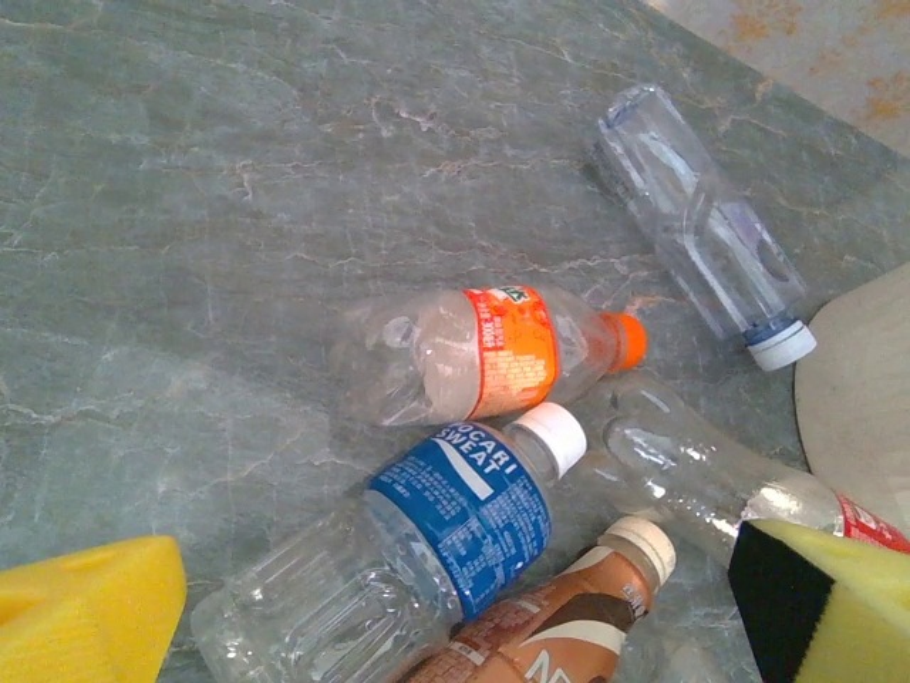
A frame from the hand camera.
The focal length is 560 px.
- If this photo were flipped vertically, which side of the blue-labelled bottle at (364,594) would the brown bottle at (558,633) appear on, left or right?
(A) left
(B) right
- (B)
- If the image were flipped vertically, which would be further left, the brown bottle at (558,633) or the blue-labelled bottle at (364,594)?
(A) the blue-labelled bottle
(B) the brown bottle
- (A)
